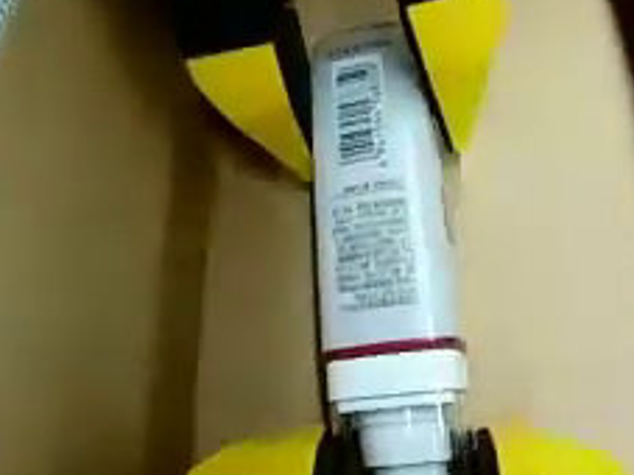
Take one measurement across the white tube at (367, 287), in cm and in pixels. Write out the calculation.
True size ≈ 2.9 cm
Edge pixels: (318, 293), (454, 278)
Apparent size = sqrt((454 - 318)^2 + (293 - 278)^2) = 137 px
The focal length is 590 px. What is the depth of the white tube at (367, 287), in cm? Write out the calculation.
Distance from the camera = focal length * true size / apparent size = 590 * 2.9 / 137 = 12.5 cm
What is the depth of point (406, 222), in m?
0.128
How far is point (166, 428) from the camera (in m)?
0.135
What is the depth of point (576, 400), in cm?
12.5
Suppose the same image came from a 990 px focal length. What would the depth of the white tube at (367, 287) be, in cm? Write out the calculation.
Distance from the camera = focal length * true size / apparent size = 990 * 2.9 / 137 = 21.0 cm
